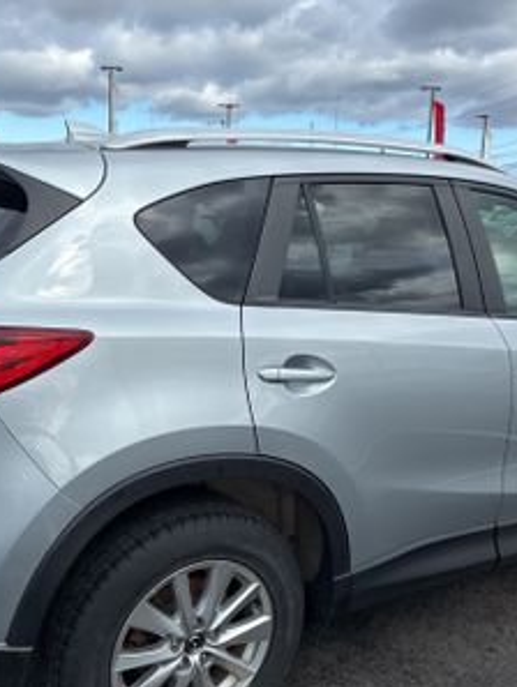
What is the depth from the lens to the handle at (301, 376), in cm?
179.0
